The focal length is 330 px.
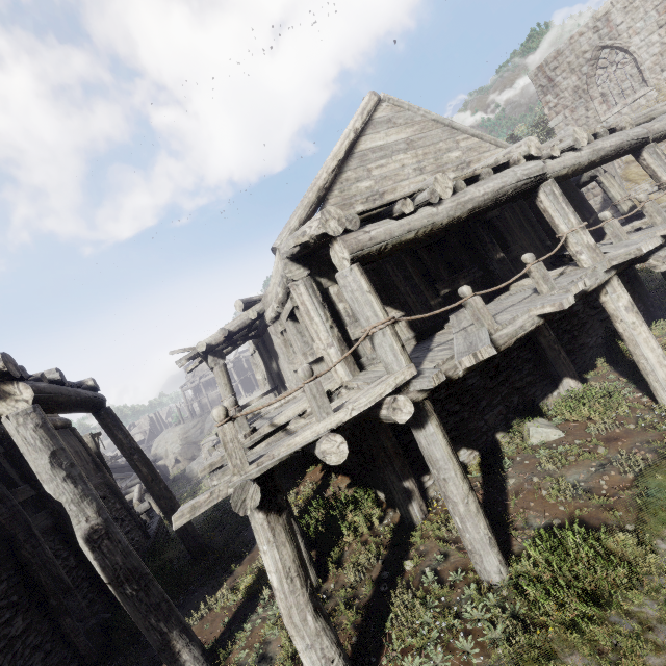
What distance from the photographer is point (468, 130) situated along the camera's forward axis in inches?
369

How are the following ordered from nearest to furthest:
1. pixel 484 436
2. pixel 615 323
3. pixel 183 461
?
1. pixel 615 323
2. pixel 484 436
3. pixel 183 461

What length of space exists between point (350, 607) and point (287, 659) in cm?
104

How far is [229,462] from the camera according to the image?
3730 millimetres

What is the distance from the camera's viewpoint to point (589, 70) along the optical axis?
16.7 metres

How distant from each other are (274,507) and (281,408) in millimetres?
3938

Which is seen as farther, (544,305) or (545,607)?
(544,305)

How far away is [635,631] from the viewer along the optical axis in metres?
3.00

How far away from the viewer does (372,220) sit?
611 centimetres

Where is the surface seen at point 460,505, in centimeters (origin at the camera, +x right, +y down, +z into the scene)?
(165, 223, 432)

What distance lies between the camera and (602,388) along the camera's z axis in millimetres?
7172

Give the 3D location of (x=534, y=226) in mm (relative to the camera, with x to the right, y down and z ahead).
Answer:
(5598, -2965, 9258)

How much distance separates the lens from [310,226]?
5180mm

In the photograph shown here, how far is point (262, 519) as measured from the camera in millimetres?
3676

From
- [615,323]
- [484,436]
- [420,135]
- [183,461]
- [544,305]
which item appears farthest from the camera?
[183,461]

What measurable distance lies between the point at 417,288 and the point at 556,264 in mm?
4305

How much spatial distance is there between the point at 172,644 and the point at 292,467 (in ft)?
24.0

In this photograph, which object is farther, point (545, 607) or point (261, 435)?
point (261, 435)

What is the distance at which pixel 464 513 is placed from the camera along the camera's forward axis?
431cm

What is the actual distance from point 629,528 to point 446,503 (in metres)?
2.24

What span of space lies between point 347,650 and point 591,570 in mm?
3104

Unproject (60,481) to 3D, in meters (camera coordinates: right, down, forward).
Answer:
(-3.87, 2.11, 4.73)
